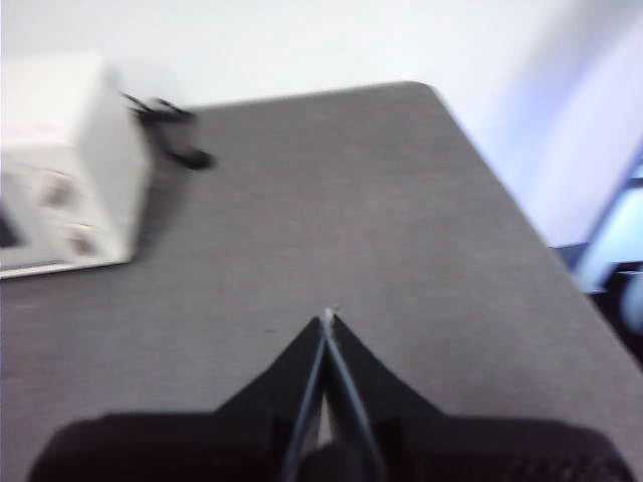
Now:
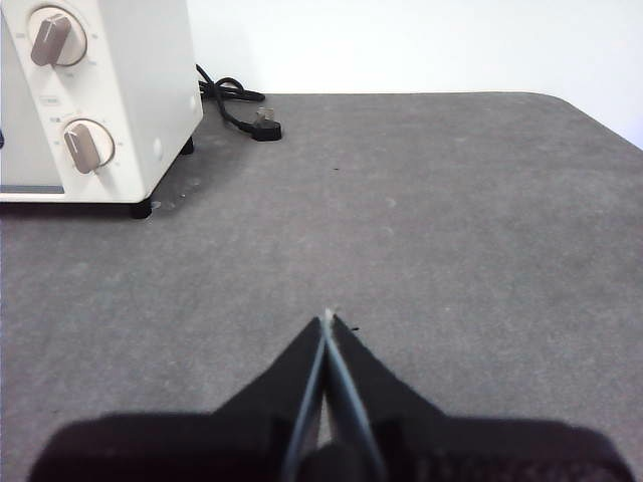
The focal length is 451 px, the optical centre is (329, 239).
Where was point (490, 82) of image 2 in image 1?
[376, 78]
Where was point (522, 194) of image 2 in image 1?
[385, 207]
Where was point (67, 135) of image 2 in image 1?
[70, 238]
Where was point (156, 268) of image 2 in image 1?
[145, 307]
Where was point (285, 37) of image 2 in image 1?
[199, 60]
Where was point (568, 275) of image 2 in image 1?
[401, 276]
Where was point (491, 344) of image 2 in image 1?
hidden
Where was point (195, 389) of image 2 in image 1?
[189, 387]
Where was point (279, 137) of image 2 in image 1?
[212, 164]
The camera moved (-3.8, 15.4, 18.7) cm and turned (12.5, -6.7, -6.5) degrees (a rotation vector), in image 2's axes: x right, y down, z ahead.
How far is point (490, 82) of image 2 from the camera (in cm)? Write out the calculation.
Match in image 1: (376, 78)
Lens distortion: small
With the camera's turn undone = (376, 78) rotated by (-12.5, 6.7, 6.5) degrees = (439, 189)
Disparity in y = 189 - 82 = 107 px
Pixels from centre = 189 - 239 = -50 px
Depth = (focal length * move down - pixels from centre * move ahead) / disparity = (451 * 15.4 - (-50) * 18.7) / 107 = (6945.4 - (-935)) / 107 = 7880.4 / 107 = 73.6 cm
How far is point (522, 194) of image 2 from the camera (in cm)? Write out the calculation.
Match in image 1: (385, 207)
Lens distortion: small
With the camera's turn undone = (385, 207) rotated by (-12.5, 6.7, 6.5) degrees = (438, 316)
Disparity in y = 316 - 194 = 122 px
Pixels from centre = 316 - 239 = 77 px
Depth = (focal length * move down - pixels from centre * move ahead) / disparity = (451 * 15.4 - 77 * 18.7) / 122 = (6945.4 - 1439.9) / 122 = 5505.5 / 122 = 45.1 cm
